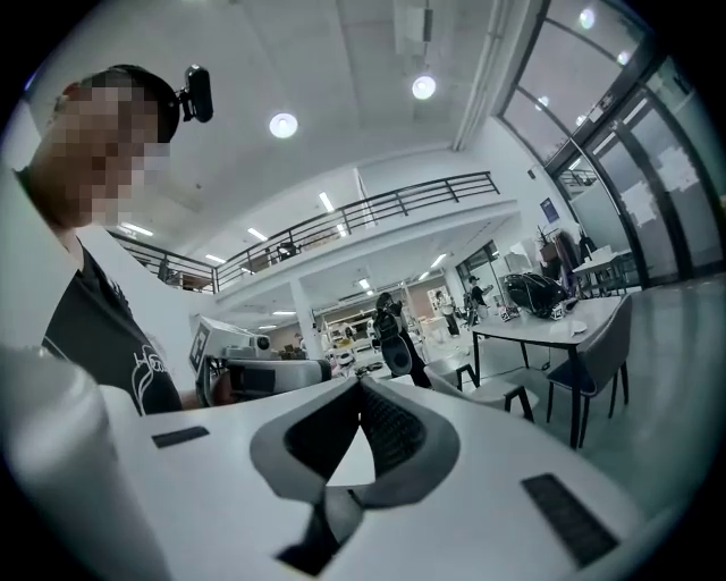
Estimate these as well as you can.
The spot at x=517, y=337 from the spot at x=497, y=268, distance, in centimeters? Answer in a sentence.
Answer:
The spot at x=517, y=337 and the spot at x=497, y=268 sit about 399cm from each other.
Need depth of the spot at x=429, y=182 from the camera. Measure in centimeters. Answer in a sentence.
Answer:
The spot at x=429, y=182 lies at roughly 340cm from the camera.
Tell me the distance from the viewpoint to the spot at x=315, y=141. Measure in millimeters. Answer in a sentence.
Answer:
From the lens, the spot at x=315, y=141 is about 3023mm away.
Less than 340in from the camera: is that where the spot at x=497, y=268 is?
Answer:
yes
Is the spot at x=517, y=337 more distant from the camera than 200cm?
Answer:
no
